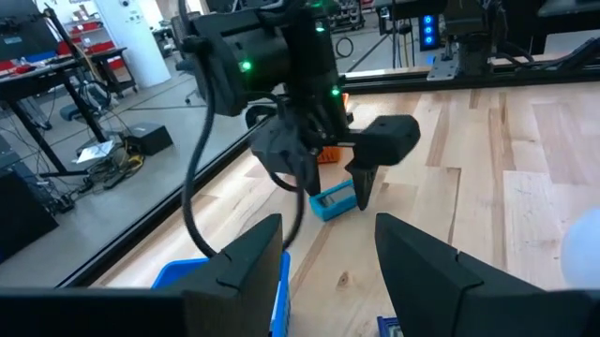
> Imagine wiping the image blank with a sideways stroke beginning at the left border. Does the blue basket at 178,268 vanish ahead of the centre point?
yes
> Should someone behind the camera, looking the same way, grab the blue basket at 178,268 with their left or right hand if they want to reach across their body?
right
